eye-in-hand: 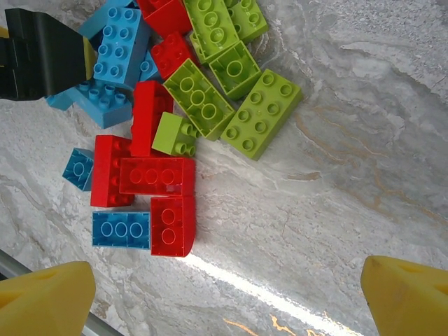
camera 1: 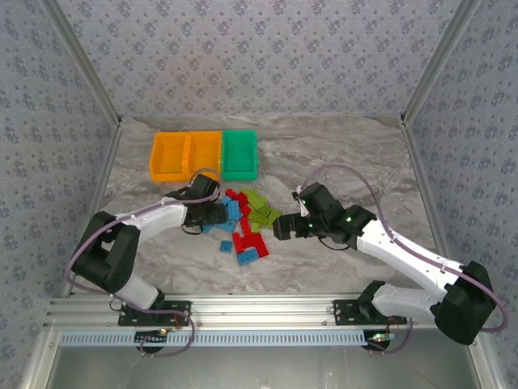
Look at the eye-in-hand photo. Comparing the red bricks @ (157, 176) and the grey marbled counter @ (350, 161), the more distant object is the red bricks.
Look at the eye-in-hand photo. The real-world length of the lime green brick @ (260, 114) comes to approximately 6.2 cm.
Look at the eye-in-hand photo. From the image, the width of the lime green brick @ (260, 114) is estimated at 3.4 cm.
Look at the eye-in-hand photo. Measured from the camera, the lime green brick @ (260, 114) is 20.6 cm away.
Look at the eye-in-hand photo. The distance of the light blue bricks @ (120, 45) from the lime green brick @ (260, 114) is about 13.4 cm.
